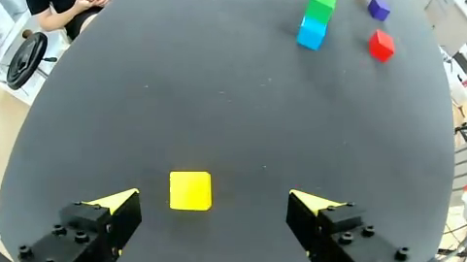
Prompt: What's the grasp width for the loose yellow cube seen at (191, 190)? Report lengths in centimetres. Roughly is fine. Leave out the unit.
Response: 3

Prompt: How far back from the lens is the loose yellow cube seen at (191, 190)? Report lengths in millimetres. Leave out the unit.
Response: 153

